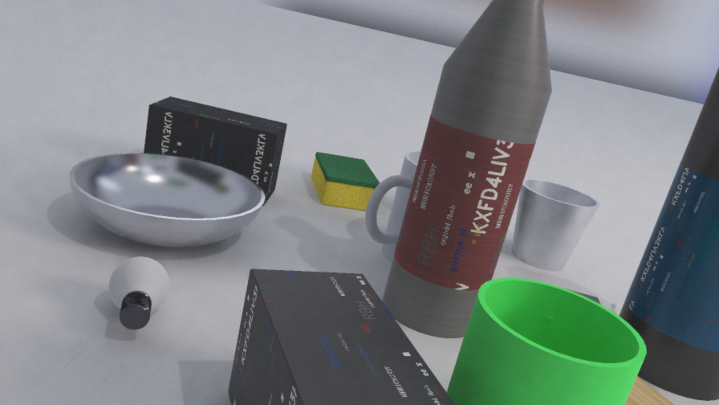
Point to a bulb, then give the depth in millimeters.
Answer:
[138, 290], 364 millimeters

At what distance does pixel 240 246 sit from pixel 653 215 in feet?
2.337

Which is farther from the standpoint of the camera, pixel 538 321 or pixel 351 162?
pixel 351 162

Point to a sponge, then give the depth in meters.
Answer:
(343, 181), 0.654 meters

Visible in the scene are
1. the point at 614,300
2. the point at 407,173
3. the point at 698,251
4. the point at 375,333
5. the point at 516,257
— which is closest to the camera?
the point at 375,333

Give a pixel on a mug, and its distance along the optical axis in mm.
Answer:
(535, 368), 245 mm

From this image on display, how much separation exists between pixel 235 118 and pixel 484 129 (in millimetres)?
303

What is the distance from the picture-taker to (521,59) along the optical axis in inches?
15.35

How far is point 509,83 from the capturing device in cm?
38.8

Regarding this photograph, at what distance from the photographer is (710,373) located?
43.6 centimetres

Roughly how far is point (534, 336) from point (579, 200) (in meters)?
0.370

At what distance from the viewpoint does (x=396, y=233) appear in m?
0.549

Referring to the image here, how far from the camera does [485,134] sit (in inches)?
15.68

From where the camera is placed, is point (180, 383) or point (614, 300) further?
point (614, 300)

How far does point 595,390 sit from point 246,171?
0.431 metres

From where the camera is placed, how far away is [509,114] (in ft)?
1.293

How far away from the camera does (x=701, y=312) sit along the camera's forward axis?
0.425 meters

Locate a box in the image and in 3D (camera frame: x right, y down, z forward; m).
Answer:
(217,138), at (-0.139, -0.062, 0.599)

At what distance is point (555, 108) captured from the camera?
2164 millimetres

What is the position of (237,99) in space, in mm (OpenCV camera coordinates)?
(-218, -184, 1091)

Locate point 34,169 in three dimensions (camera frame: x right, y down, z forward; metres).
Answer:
(-0.306, -0.031, 0.576)
